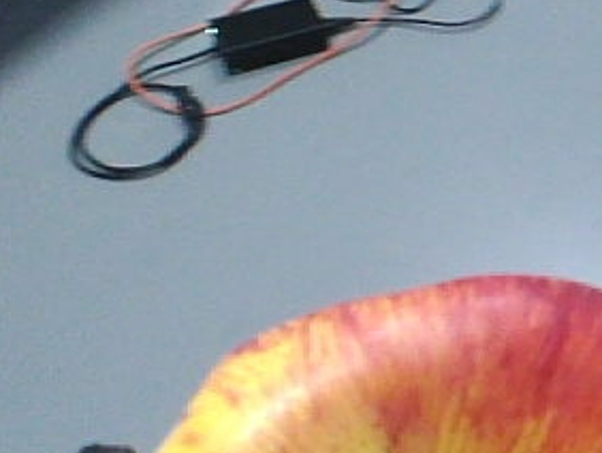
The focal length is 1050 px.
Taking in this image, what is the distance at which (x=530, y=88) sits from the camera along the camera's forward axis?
165.6cm

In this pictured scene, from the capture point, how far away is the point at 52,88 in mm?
1738

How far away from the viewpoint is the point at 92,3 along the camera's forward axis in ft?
6.144

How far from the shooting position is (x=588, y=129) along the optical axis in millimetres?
1588

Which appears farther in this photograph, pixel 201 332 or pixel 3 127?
pixel 3 127

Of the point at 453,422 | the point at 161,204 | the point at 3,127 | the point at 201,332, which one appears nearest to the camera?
the point at 453,422

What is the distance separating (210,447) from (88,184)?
1.525 metres

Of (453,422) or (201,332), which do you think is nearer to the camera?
(453,422)

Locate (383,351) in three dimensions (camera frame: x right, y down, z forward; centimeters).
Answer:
(0.8, 1.2, 10.1)

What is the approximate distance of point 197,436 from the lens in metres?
0.101

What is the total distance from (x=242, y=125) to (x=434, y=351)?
1562 millimetres

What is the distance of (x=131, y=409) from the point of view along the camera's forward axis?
52.64 inches

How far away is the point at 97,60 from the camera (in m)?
1.772

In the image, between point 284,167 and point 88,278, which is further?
point 284,167

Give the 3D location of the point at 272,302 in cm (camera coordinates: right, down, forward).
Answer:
(-3.8, 10.2, 142.3)

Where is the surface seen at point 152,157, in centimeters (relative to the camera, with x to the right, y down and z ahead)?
(-21.7, -10.2, 162.0)

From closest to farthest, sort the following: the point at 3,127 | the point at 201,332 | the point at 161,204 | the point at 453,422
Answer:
the point at 453,422, the point at 201,332, the point at 161,204, the point at 3,127

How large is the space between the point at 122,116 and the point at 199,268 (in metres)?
0.333

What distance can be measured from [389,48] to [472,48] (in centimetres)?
13.7

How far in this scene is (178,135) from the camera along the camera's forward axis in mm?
1645

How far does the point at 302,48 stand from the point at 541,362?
65.27 inches

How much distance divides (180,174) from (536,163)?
1.731ft

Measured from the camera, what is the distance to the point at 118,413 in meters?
1.336
